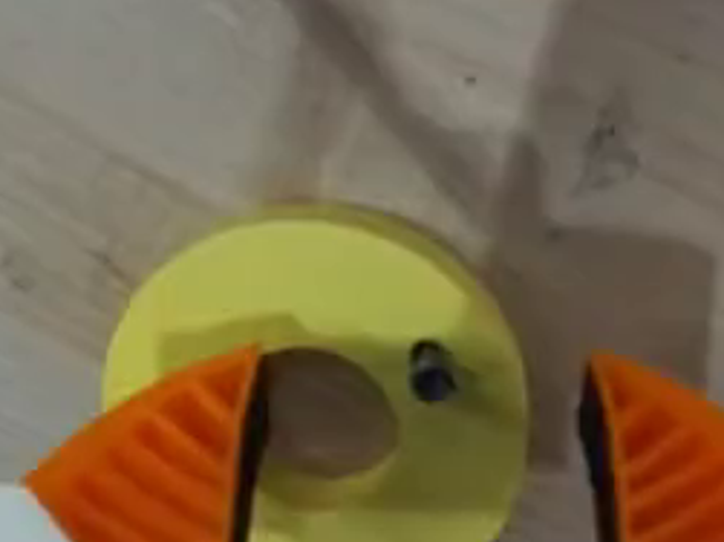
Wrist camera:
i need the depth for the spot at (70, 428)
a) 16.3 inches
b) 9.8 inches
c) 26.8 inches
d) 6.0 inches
b) 9.8 inches
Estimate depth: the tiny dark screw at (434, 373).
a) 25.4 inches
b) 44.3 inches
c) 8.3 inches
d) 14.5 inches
c) 8.3 inches
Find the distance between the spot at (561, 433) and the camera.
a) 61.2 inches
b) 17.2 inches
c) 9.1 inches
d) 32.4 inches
c) 9.1 inches
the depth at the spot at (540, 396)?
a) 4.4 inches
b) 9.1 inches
b) 9.1 inches
